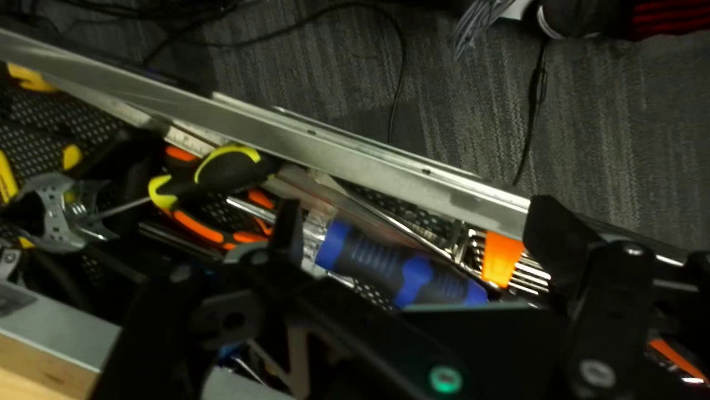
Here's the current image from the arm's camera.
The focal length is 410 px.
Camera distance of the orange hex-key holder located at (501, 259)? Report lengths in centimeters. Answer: 25
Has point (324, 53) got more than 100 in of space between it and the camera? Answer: no
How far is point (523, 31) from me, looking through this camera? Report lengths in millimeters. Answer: 931
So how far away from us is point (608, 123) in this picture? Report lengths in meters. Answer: 0.93
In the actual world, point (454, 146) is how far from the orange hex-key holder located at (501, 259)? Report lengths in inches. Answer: 31
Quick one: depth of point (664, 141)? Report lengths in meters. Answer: 0.91
